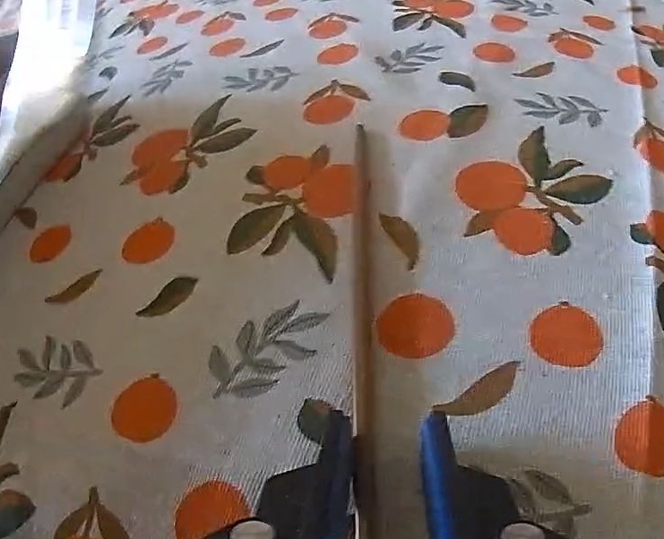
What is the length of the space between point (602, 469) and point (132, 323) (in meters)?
0.142

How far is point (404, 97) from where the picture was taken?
0.226m

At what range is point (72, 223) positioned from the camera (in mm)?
208

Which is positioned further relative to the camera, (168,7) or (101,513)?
(168,7)

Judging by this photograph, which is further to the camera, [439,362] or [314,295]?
[314,295]

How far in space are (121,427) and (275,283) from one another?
6.3 cm

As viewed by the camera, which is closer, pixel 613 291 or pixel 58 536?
pixel 58 536

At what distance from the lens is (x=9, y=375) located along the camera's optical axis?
162 mm

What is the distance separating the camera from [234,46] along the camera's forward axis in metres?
0.288

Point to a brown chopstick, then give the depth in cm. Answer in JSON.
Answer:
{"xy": [360, 320], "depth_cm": 15.5}

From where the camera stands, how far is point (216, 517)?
0.123 meters

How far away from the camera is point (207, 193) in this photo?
0.203m

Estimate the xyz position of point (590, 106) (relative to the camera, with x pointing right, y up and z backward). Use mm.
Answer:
(107, 70, -207)

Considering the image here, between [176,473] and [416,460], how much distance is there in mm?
61

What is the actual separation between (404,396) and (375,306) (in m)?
0.030

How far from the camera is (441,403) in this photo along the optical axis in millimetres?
134

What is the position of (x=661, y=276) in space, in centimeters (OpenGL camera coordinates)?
(10.0, -0.1, -14.7)

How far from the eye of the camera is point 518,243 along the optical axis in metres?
0.164
